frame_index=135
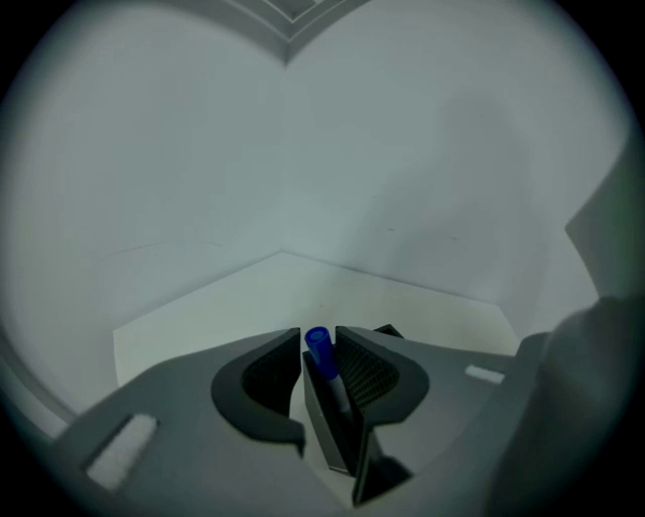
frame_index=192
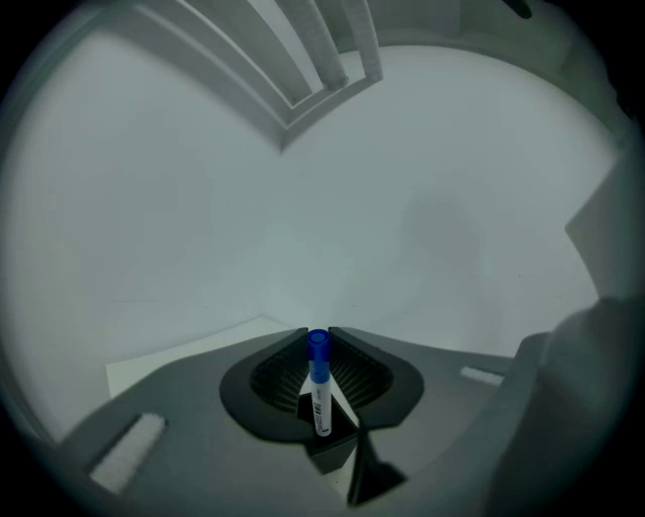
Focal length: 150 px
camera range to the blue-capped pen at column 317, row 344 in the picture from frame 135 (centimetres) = 9.4
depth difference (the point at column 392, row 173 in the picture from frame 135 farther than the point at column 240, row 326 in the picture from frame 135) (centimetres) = 11.1
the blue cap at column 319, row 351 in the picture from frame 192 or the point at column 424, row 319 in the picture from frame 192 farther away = point at column 424, row 319 in the picture from frame 192
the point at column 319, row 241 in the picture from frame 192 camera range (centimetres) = 57.8
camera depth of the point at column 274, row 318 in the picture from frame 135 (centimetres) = 28.1
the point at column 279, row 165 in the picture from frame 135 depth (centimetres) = 52.5
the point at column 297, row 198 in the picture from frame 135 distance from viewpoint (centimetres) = 53.0
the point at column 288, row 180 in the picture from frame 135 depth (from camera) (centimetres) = 52.8
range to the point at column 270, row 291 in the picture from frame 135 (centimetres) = 36.7
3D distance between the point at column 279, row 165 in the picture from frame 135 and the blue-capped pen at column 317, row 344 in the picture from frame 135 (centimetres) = 61.9
